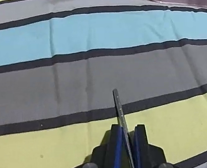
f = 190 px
how far between pixel 69,159 and the striped tablecloth at 36,42
Options: 5.9 cm | 10.0 cm
10.0 cm

I'd like the distance from the camera to pixel 57,12.
Options: 17.8 cm | 7.2 cm | 4.6 cm | 11.4 cm
17.8 cm

Is pixel 69,159 more remote from the camera than the striped tablecloth at 36,42?
Options: Yes | No
No

How far apart are pixel 99,75 and pixel 57,12 in real space, point to point?
Options: 8.5 cm | 13.5 cm | 33.7 cm | 21.3 cm
8.5 cm

What distance separates pixel 174,31 from the camera?
Options: 25.8 cm | 17.6 cm
17.6 cm

What's the z-distance of pixel 99,75 from the camera?
Options: 3.7 cm | 14.4 cm | 9.2 cm | 5.9 cm
14.4 cm

